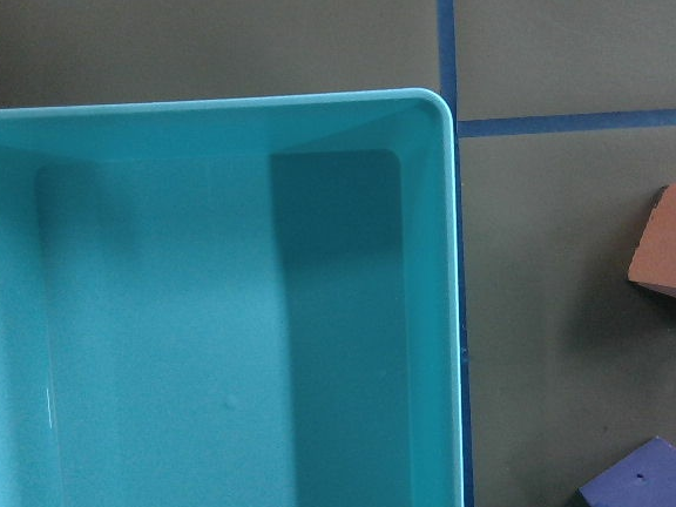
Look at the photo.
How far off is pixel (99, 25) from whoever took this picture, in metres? 0.328 metres.
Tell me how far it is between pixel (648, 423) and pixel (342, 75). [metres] Looks like 0.286 metres.
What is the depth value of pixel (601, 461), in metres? About 0.339 metres from the camera.
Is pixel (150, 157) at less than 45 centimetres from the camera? yep
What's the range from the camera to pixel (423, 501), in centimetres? 31.6 centimetres or so.
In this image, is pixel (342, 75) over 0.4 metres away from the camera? nope
